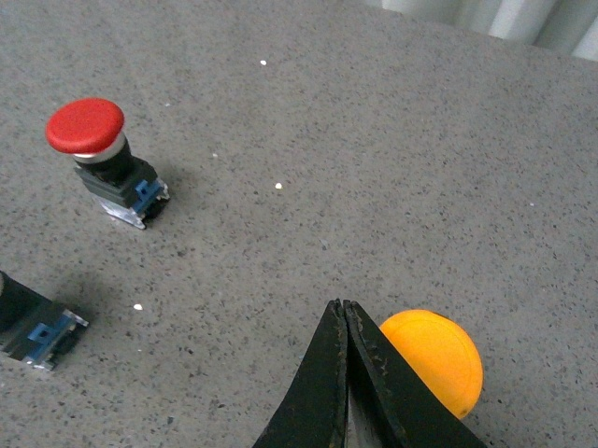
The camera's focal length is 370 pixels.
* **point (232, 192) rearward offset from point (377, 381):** 18.8 cm
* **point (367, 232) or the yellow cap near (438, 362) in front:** the yellow cap near (438, 362)
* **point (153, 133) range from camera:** 28.6 cm
